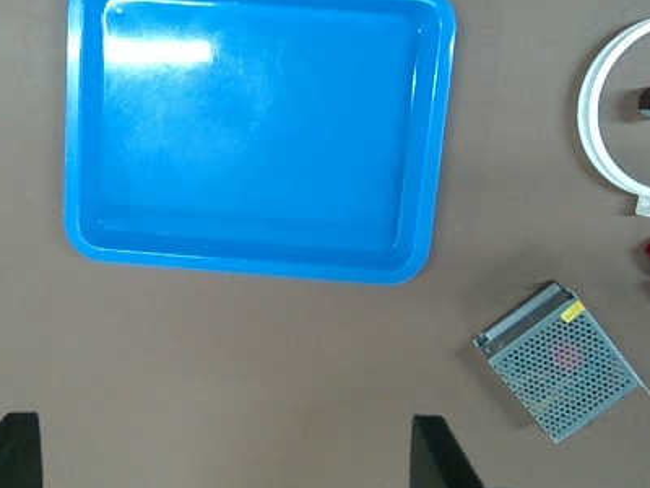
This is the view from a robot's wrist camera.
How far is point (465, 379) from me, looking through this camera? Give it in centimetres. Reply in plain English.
The depth is 64.3 cm.
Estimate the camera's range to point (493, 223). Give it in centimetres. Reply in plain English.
Around 60.9 cm.
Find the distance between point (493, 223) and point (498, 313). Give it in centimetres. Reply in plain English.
Best guess: 8.8 cm.
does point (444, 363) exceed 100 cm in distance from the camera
no
